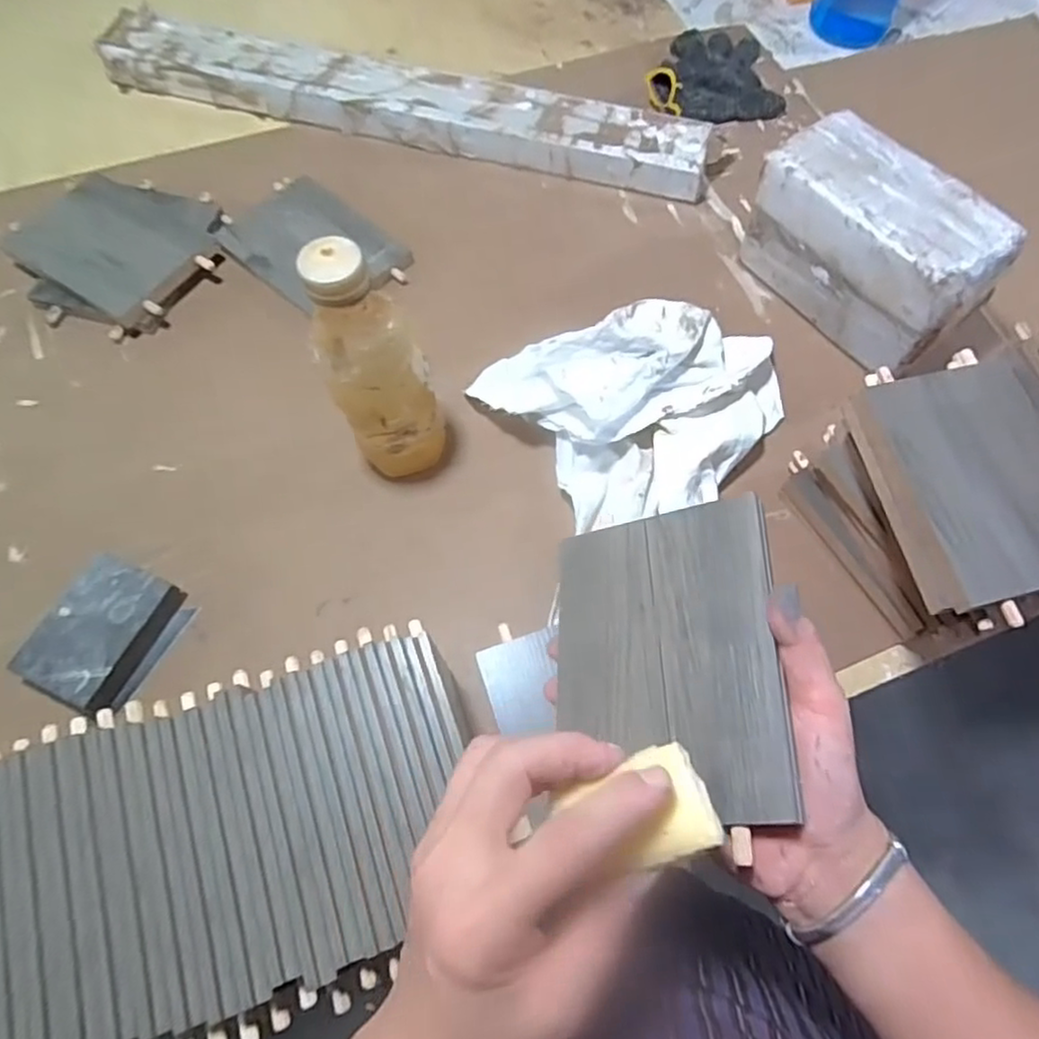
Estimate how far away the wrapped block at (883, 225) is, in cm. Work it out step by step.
Edge pixels: (766, 156), (970, 314)
True size ≈ 23.5 cm
Size in pixels = sqrt((970 - 766)^2 + (314 - 156)^2) = 258 px
Focal length ≈ 670 px
Depth = focal length * true size / size in pixels = 670 * 23.5 / 258 = 61.0 cm
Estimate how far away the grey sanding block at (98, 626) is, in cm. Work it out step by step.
Edge pixels: (153, 574), (53, 700)
True size ≈ 11.7 cm
Size in pixels = sqrt((153 - 53)^2 + (700 - 574)^2) = 161 px
Depth = focal length * true size / size in pixels = 670 * 11.7 / 161 = 48.7 cm
